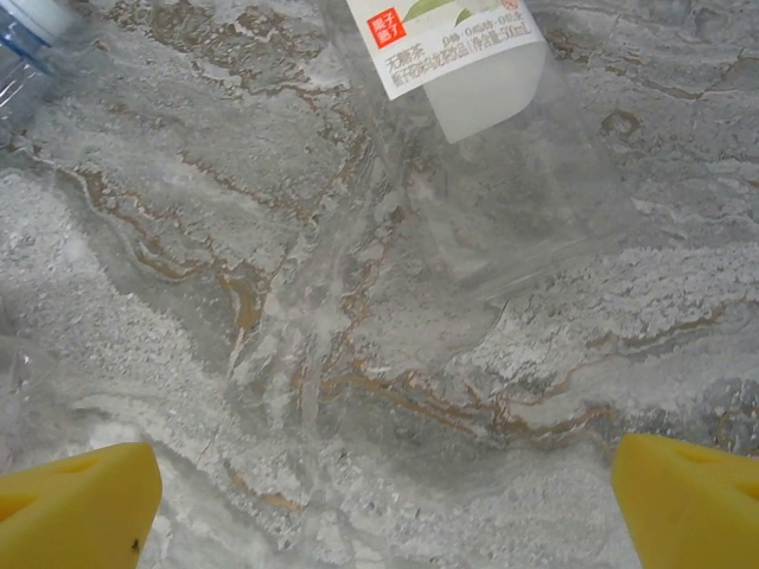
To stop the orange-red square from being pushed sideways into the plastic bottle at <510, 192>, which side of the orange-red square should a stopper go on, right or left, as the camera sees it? Right
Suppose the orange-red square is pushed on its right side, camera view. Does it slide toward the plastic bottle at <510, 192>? No
